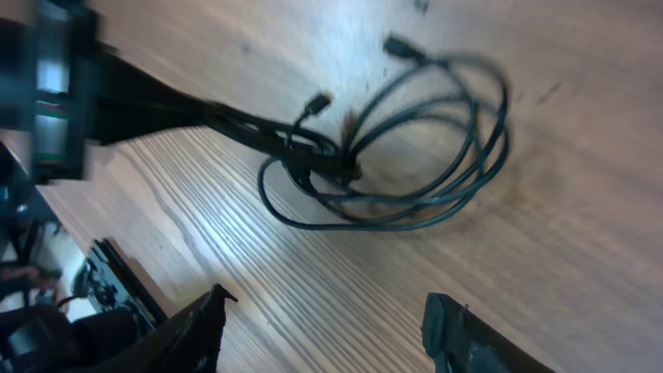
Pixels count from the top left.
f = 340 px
### In this wrist-cam shot, is the small plug at <397, 47> on the left or the right side of the fingers?
1: right
2: left
1

### Suppose you drive the end effector forward by 40 centimeters. Would you still come up short of the small plug at <397, 47>?
1: No
2: Yes
1

